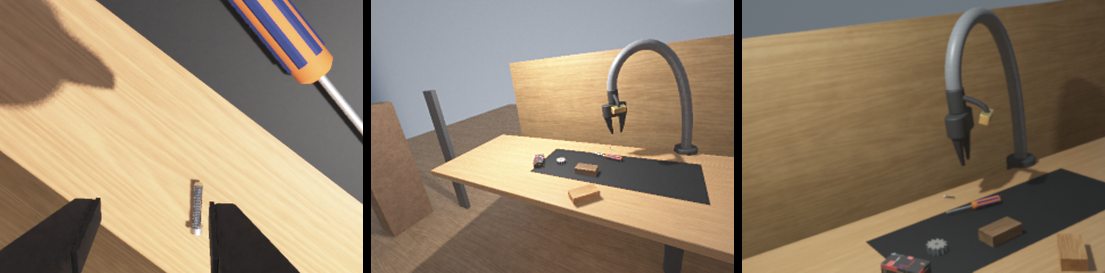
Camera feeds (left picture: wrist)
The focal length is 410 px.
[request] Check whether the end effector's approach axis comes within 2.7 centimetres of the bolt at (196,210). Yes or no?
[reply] no
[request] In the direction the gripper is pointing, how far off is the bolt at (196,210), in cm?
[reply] That'd be 9.1 centimetres.
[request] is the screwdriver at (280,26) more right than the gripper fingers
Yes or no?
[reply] yes
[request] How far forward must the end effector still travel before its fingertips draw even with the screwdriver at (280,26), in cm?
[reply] 7.9 centimetres forward.
